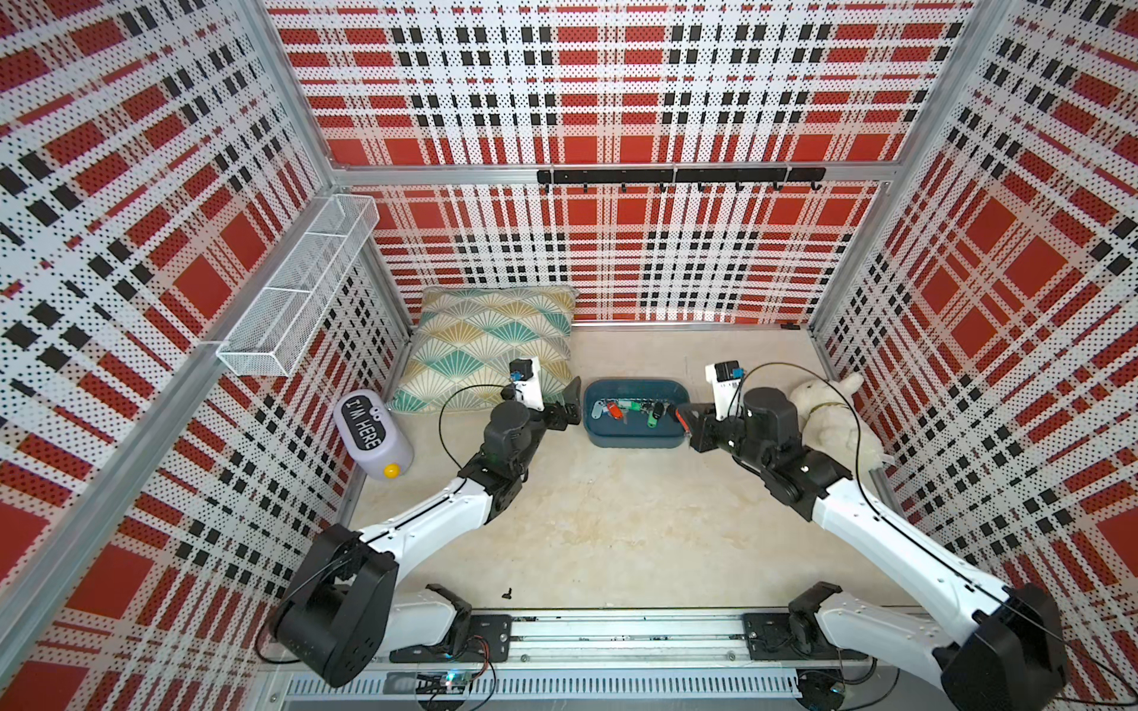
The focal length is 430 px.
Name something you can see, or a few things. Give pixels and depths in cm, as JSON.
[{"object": "white wire mesh shelf", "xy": [270, 333], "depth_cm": 70.3}, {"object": "black hook rail", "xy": [777, 176], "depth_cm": 90.1}, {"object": "green circuit board", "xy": [447, 681], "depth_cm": 70.3}, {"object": "lavender I'm here jug", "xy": [378, 445], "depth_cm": 87.6}]
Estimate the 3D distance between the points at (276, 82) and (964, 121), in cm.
122.9
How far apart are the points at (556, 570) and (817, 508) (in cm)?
50.0
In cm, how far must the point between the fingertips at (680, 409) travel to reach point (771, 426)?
22.3
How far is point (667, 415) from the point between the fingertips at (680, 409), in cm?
26.0
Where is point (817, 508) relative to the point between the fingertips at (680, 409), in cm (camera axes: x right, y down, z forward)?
12.0, 9.8, -25.0
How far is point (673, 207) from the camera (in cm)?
100.8
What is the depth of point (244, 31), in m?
0.708
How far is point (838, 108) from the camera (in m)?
0.837
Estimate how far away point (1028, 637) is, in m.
0.429
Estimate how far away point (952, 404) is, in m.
0.811
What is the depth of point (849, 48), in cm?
76.4
